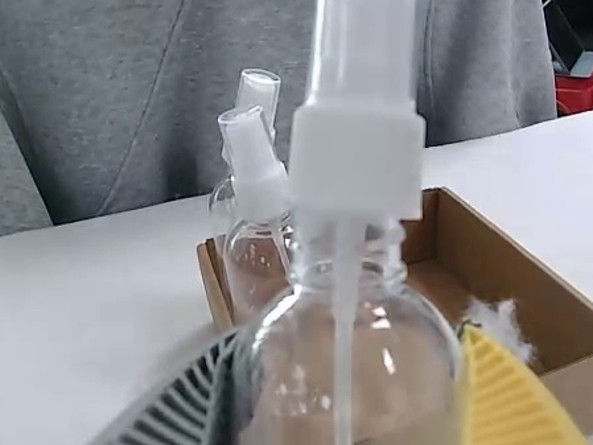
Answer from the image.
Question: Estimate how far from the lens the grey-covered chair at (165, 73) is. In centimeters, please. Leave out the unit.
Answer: 46

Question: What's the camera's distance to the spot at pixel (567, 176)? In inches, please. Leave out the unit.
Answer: 18

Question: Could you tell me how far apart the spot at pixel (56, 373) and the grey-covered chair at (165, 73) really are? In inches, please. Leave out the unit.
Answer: 9

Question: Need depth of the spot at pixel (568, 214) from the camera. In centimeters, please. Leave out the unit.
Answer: 40

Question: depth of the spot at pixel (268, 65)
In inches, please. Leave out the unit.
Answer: 19

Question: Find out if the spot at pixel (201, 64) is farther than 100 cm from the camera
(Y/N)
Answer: N

